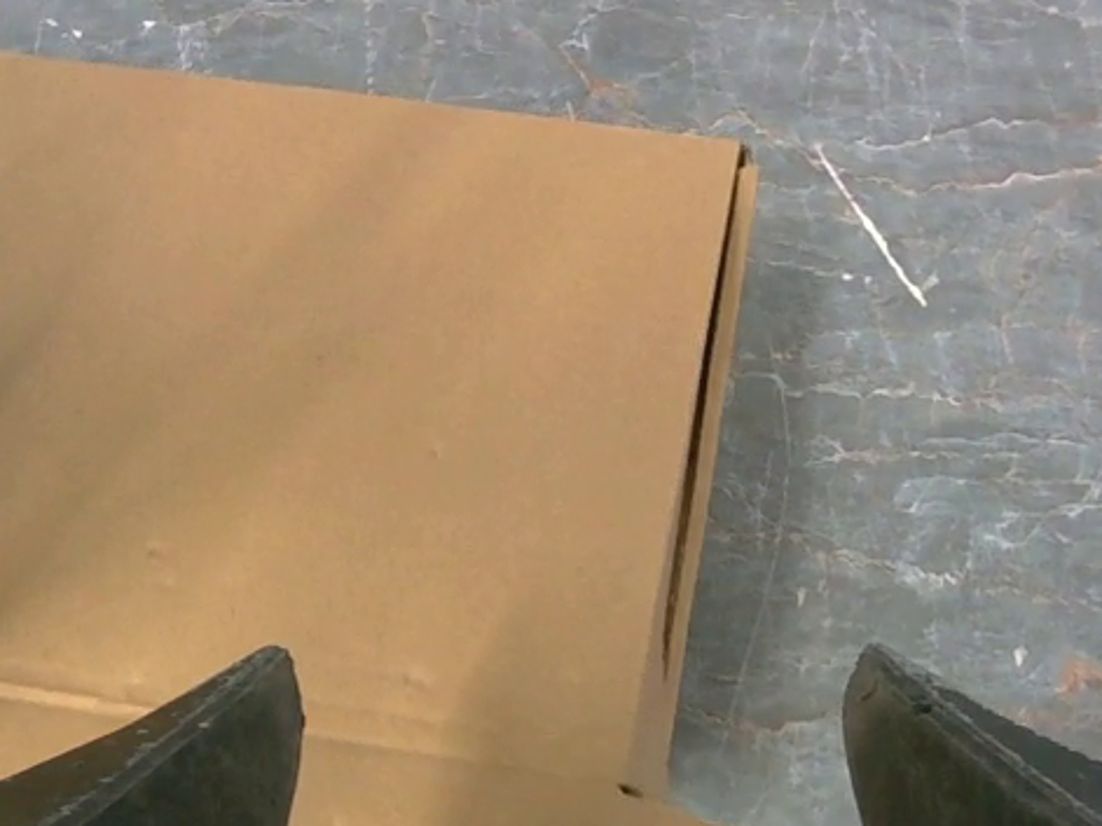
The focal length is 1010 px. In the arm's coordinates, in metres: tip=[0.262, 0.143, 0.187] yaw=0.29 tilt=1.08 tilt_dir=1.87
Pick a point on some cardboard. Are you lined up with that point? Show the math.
Cardboard: pixel (253, 359)
Spot straight below the gripper: (578, 688)
Gap right in the image ≈ -0.079 m
Gap up in the image ≈ 0.081 m
Image right, in the arm's axes = (cos(yaw), sin(yaw)) = (cos(0.29), sin(0.29)) = (0.958, 0.286)
Image up, in the arm's axes = (-sin(yaw), cos(yaw)) = (-0.286, 0.958)
Move = gap right · image right + gap up · image up = -0.079 · (0.958, 0.286) + 0.081 · (-0.286, 0.958) = (-0.099, 0.055) m
New position = tip + move = (0.262, 0.143) + (-0.099, 0.055) = (0.163, 0.198) m
Length of the move = √((-0.099)² + 0.055²) = 0.113 m
Lined up (within 0.02 m)? 0.113 ≥ 0.02, so no
